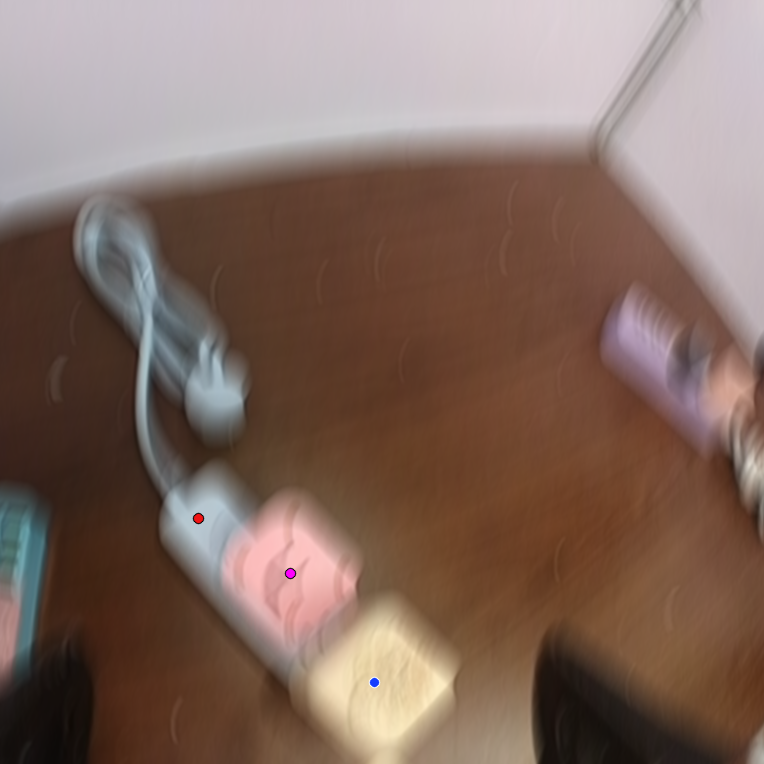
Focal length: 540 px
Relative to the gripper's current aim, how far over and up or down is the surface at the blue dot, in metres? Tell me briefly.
0.028 meters right and 0.121 meters down, roughly.
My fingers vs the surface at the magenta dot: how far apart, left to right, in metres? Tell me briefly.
About 0.012 meters left.
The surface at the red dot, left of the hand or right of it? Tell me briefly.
Hmm, left.
